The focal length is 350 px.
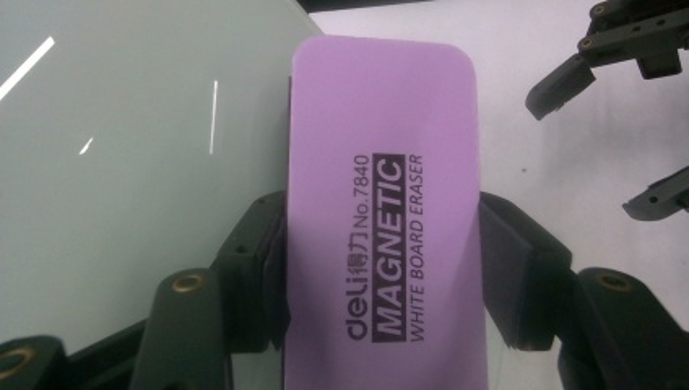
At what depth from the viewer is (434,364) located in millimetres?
76

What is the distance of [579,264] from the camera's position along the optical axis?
0.727ft

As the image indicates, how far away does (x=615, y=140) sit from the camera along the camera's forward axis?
256mm

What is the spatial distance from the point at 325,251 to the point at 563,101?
22.1cm

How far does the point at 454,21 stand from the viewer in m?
0.389

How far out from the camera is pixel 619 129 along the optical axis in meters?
0.260

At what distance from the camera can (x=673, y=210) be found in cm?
16.3

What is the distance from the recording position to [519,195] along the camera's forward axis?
25.8 cm

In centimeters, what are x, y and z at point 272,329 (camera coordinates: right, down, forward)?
(-1.4, 2.6, 6.9)

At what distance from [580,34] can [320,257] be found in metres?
0.371

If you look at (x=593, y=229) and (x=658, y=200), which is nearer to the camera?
(x=658, y=200)

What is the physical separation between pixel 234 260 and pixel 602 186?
26.7cm

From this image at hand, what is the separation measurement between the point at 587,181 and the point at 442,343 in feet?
0.758

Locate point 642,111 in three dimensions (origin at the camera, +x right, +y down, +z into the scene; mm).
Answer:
(223, -63, 261)

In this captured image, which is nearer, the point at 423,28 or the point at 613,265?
the point at 613,265

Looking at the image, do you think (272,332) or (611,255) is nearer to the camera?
(272,332)

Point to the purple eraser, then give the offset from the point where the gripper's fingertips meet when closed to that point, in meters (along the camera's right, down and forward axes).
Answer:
(382, 220), offset (-0.001, -0.002, -0.035)

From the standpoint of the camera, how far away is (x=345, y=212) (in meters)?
0.079
